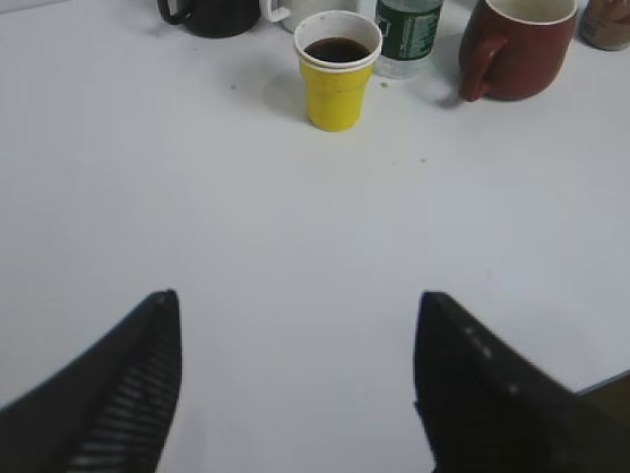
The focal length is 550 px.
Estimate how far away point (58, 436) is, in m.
0.069
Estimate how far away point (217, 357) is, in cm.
35.9
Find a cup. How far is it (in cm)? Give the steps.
Pixel: (518, 34)
Edge pixels: (467, 25), (563, 60)
Size in the image = √((563 − 467)² + (60 − 25)²) = 102 px
Physical size ≈ 8.6 cm
Distance = focal length × physical size / size in the image = 550 × 8.6 / 102 = 46.4 cm
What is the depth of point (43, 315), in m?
0.381
